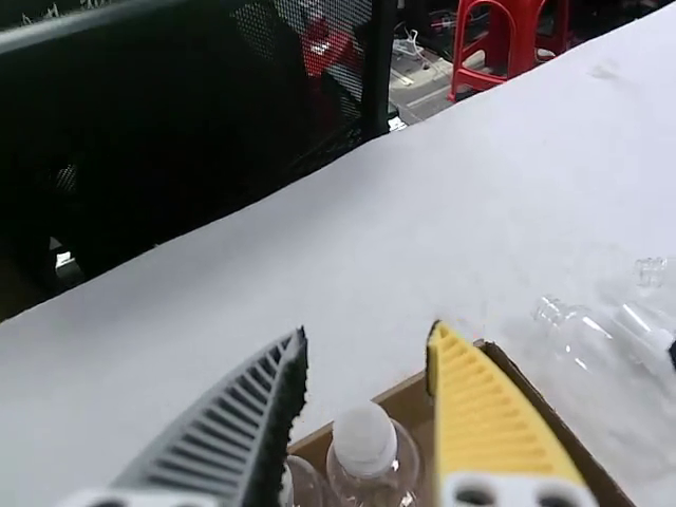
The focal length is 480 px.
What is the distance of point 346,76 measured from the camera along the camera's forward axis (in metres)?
0.533

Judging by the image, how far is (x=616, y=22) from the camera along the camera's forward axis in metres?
1.693

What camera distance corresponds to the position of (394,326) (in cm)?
33.7

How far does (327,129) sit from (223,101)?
15.4 cm

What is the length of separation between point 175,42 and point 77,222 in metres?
0.255

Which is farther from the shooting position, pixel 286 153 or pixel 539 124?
pixel 286 153

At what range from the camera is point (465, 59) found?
1.781 m

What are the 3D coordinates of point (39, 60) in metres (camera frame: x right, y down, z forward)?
(-0.211, -0.136, 0.335)

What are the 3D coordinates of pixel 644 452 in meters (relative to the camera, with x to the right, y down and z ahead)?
(0.166, 0.108, 0.258)

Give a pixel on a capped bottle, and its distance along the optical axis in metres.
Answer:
(364, 437), 0.161 metres

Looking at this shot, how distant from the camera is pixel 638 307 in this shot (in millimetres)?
318

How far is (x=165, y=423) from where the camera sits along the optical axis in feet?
1.031

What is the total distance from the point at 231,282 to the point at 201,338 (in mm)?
54

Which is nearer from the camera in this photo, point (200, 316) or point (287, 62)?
point (200, 316)

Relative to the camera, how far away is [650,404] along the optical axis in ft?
0.902

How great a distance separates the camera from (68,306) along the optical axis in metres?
0.396

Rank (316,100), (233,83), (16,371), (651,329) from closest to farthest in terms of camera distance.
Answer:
(651,329) < (16,371) < (233,83) < (316,100)

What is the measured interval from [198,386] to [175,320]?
0.064 meters
